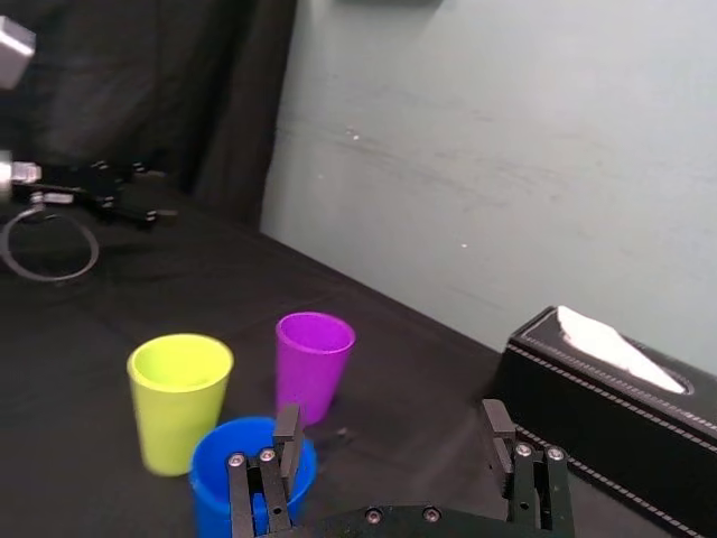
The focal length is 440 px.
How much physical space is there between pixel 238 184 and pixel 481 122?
1.827 ft

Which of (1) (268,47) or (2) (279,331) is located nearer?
(2) (279,331)

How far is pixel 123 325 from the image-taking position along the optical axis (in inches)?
17.91

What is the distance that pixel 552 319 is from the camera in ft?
1.502

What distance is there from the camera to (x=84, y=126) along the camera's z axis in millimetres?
818

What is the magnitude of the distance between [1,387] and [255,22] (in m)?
0.830

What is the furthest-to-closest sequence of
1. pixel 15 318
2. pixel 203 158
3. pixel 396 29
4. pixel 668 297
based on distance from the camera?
pixel 203 158 → pixel 396 29 → pixel 668 297 → pixel 15 318

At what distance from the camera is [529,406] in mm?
404

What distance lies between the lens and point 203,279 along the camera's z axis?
1.935ft

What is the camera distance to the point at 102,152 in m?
0.854

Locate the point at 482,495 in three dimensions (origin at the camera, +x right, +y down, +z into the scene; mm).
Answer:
(94, 174, 346)

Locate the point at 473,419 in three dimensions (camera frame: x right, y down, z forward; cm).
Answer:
(10.8, 14.1, 43.3)

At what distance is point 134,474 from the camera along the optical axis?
0.983 feet

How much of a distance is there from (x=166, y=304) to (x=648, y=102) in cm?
71.4

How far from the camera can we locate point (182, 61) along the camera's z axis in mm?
863

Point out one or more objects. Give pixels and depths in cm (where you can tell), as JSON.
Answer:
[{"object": "blue cup", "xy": [214, 493]}, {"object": "yellow-green cup", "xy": [180, 393], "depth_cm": 26.5}, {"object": "purple cup", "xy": [312, 360], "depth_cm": 34.0}, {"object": "black tissue box", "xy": [604, 402], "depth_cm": 36.2}]

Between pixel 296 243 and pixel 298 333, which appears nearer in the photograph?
pixel 298 333

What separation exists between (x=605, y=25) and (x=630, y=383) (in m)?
0.562
